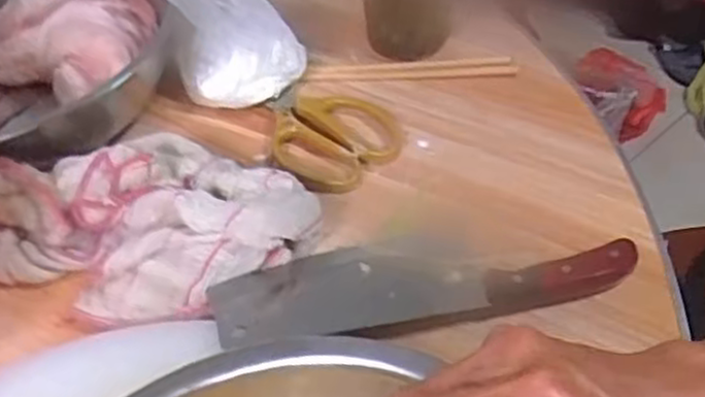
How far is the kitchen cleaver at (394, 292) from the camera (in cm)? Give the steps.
Opposite edges: (209, 306), (634, 265)
True size ≈ 29.4 cm
Apparent size = √((634 - 209)² + (306 - 265)²) = 427 px
Focal length ≈ 760 px
Distance from the camera = focal length × true size / apparent size = 760 × 29.4 / 427 = 52.3 cm
